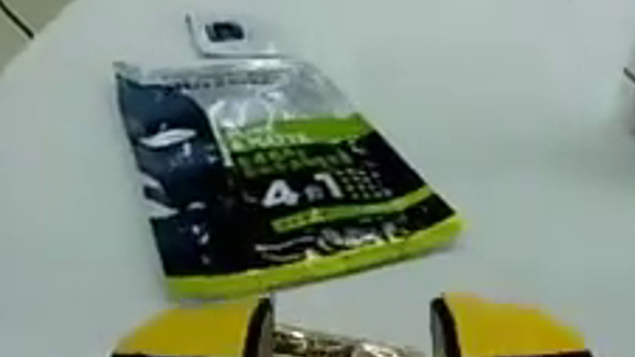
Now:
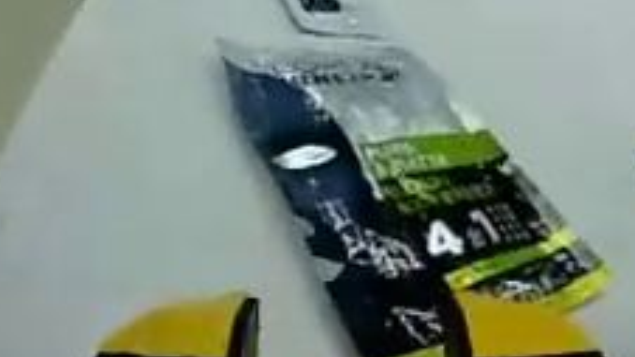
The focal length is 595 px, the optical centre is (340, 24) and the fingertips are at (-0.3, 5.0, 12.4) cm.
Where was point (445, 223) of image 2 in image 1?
[286, 182]
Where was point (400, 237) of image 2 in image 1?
[243, 195]
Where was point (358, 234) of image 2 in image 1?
[203, 193]
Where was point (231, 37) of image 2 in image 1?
[129, 61]
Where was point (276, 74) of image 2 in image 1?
[164, 84]
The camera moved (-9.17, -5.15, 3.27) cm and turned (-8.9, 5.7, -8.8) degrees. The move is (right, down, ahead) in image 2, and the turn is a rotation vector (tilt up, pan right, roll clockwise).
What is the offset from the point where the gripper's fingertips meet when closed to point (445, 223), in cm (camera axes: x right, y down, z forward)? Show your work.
In image 1: (286, 182)
Lens distortion: small
Without the rotation = (286, 182) rotated by (8.9, -5.7, 8.8) degrees = (212, 74)
Disparity in x = 212 - 445 = -233 px
Pixels from centre = 212 - 340 = -128 px
Depth = (focal length * move right - pixels from centre * move ahead) / disparity = (595 * (-9.17) - (-128) * 3.27) / (-233) = (-5456.15 - (-418.56)) / (-233) = -5037.59 / (-233) = 21.6 cm
Right of the camera: about 4.0 cm
Down from the camera: about 7.6 cm
Offset = (right, down, depth) - fingertips = (4.0, 7.6, 21.6) - (-0.3, 5.0, 12.4) = (4.3, 2.6, 9.2) cm
Is that point where the fingertips would close? no
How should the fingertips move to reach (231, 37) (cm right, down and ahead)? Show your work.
In image 1: (129, 61)
Lens distortion: small
Without the rotation = (129, 61) rotated by (8.9, -5.7, 8.8) degrees = (62, -71)
Disparity in x = 62 - 231 = -169 px
Pixels from centre = 62 - 340 = -278 px
Depth = (focal length * move right - pixels from centre * move ahead) / disparity = (595 * (-9.17) - (-278) * 3.27) / (-169) = (-5456.15 - (-909.06)) / (-169) = -4547.09 / (-169) = 26.9 cm
Right of the camera = (x - centre x) * depth / focal length = (231 - 340) * 26.9 / 595 = -4.9 cm
Down from the camera = (y - centre y) * depth / focal length = (37 - 24) * 26.9 / 595 = 0.6 cm
Offset = (right, down, depth) - fingertips = (-4.9, 0.6, 26.9) - (-0.3, 5.0, 12.4) = (-4.6, -4.4, 14.5) cm
Is that point where the fingertips would close? no
